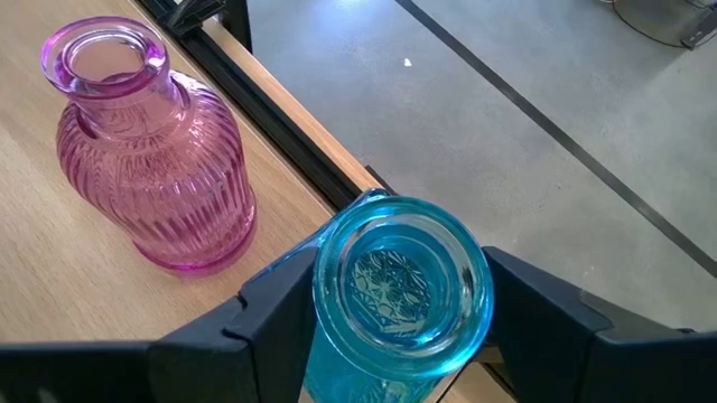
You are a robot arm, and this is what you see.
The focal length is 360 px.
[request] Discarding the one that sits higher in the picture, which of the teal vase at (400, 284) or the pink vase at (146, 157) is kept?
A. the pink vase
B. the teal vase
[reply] B
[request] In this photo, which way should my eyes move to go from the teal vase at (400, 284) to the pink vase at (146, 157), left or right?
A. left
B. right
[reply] A
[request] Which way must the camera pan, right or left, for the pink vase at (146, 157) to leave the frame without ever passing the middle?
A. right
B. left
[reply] A
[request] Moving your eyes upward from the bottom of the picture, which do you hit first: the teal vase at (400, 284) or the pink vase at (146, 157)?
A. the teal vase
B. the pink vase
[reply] A
